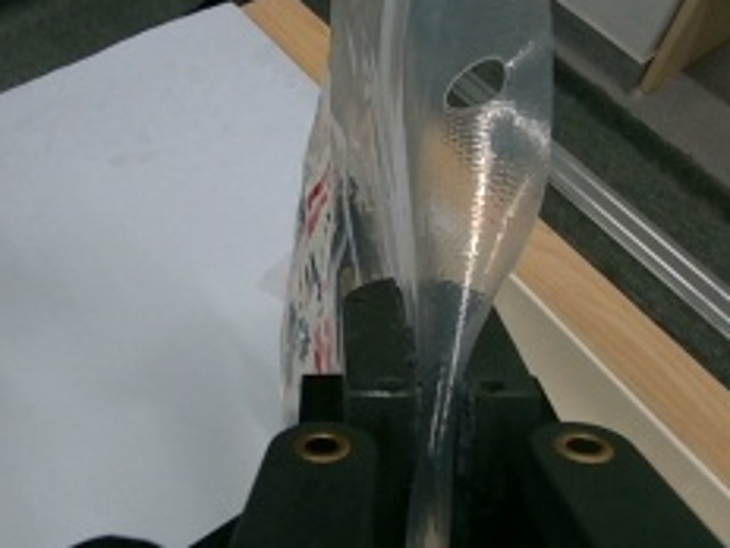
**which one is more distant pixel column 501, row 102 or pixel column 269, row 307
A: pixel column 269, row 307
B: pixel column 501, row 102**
A

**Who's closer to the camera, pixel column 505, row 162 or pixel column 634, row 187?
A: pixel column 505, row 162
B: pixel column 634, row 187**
A

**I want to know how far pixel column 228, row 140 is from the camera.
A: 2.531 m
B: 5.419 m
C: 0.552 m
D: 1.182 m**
C

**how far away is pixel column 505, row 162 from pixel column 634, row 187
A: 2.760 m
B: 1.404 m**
B

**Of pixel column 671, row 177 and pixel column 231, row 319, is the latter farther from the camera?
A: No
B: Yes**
A

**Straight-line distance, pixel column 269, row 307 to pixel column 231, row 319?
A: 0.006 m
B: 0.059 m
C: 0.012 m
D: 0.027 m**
D

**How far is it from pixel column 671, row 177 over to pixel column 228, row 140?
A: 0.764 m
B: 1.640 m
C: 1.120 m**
C

